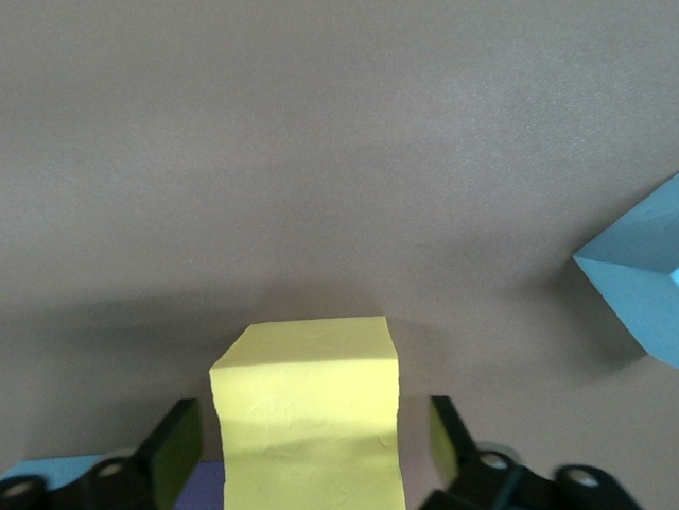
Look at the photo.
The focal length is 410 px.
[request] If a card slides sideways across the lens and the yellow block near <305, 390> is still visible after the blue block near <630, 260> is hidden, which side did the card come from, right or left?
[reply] Right.
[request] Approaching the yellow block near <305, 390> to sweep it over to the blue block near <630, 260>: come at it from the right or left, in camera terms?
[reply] Left.
